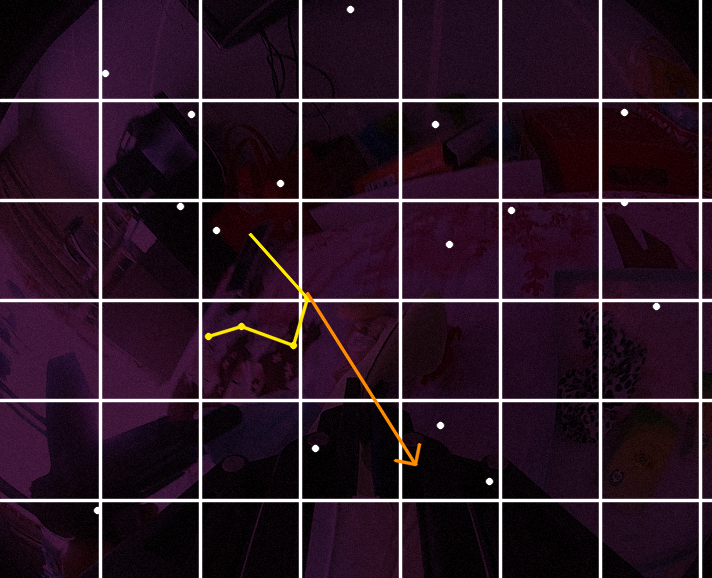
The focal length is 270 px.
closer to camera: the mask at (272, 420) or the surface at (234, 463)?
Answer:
The surface at (234, 463).
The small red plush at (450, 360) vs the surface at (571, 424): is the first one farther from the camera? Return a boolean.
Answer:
True
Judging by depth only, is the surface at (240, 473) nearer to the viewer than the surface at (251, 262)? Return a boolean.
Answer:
True
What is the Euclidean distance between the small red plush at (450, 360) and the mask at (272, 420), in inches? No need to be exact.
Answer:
~6 inches.
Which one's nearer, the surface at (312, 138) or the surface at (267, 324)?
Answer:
The surface at (267, 324).
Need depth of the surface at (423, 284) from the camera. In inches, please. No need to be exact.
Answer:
~12 inches.
